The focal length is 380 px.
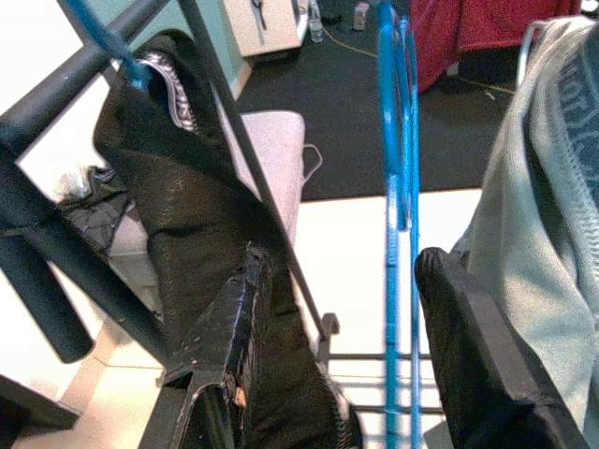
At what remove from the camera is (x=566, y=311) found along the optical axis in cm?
13.6

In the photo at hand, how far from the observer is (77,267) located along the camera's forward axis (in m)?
0.184

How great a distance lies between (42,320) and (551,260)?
0.735 feet

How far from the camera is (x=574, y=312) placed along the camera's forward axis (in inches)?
5.31

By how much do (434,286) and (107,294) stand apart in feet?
0.561

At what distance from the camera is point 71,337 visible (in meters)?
0.190

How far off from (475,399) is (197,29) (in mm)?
372

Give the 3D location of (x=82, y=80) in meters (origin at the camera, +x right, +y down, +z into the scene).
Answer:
(-0.115, -0.075, 0.200)

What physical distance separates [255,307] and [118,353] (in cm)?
107.6

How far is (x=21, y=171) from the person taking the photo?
16.1cm

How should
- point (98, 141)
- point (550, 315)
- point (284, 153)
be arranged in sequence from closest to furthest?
point (550, 315)
point (98, 141)
point (284, 153)

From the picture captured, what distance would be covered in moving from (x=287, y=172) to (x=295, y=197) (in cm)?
6.2

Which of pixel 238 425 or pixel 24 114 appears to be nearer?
pixel 238 425

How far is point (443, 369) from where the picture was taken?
0.272 feet

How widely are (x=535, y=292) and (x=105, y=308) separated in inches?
7.98

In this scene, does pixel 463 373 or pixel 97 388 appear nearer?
pixel 463 373

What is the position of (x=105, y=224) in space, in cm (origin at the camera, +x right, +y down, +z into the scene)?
(-42.8, 0.5, 82.6)

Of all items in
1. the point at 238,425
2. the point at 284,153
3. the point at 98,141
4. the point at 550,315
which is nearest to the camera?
the point at 238,425

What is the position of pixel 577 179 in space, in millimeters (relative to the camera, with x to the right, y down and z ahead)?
(97, -15, 132)

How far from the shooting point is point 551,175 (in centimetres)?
13.9

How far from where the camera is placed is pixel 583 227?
0.132 meters

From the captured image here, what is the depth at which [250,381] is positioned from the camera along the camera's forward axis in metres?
0.076
